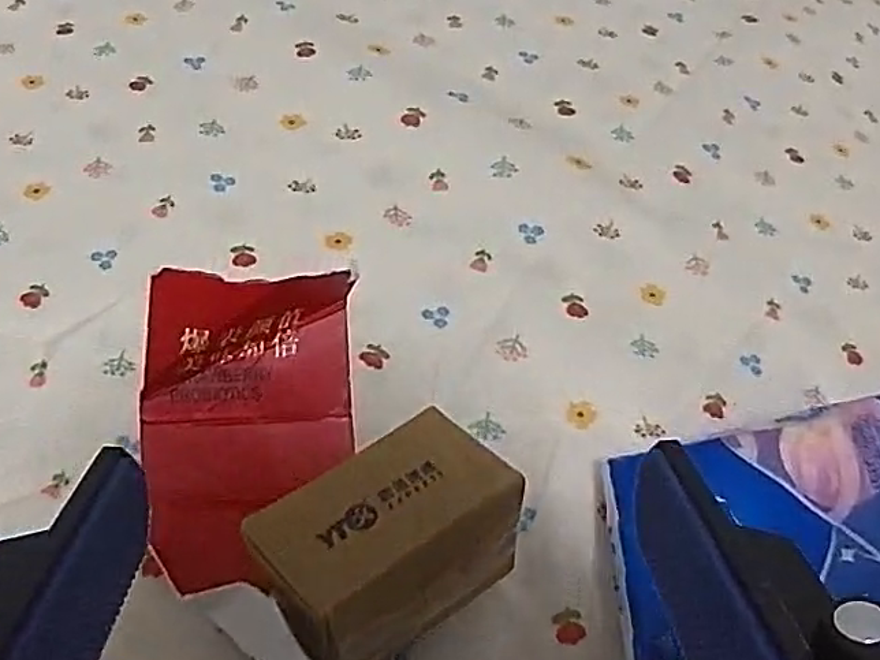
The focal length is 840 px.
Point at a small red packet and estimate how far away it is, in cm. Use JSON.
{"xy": [246, 361], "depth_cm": 18.0}
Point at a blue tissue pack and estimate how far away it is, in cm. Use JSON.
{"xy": [831, 478], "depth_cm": 16.1}
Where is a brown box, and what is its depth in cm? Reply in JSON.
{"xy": [383, 547], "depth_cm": 13.6}
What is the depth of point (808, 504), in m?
0.16
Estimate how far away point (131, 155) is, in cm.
24.1
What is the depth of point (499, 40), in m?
0.30
